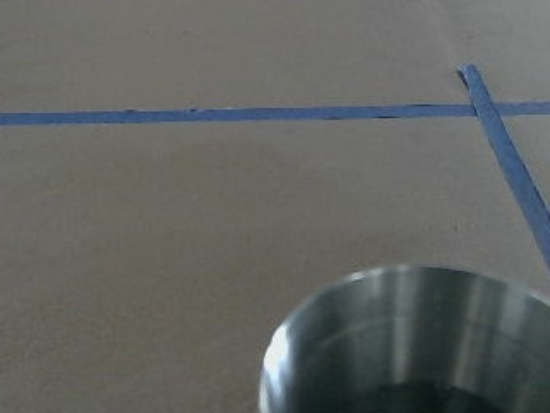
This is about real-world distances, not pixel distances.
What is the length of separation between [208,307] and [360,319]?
0.494 ft

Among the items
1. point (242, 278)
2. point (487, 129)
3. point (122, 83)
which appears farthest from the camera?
point (122, 83)

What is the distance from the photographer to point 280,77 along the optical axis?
38.8cm

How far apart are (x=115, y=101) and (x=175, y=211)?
8.8 centimetres

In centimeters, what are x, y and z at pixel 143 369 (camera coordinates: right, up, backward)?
(-4.1, -5.0, -25.2)

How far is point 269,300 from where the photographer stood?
0.274 meters

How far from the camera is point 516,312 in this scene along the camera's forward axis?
0.396 feet

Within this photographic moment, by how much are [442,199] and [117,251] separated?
0.127 meters

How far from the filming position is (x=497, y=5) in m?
0.452

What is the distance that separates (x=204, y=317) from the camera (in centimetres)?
26.8

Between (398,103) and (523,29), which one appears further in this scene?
(523,29)

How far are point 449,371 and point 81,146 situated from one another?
0.244 metres

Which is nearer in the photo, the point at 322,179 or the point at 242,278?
the point at 242,278

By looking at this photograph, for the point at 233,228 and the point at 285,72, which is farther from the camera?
the point at 285,72

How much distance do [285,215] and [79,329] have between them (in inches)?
3.48

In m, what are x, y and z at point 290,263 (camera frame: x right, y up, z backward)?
(0.006, -0.020, -0.288)

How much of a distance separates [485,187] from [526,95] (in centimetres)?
7.9

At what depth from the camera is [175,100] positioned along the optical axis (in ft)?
1.223

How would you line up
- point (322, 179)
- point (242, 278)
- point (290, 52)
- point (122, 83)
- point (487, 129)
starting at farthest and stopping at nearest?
point (290, 52), point (122, 83), point (487, 129), point (322, 179), point (242, 278)

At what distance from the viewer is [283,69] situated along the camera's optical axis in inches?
15.51

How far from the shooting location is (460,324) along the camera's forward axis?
0.417 ft

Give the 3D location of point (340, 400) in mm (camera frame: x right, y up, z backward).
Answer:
(11, -31, -132)

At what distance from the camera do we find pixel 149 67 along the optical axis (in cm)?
39.5
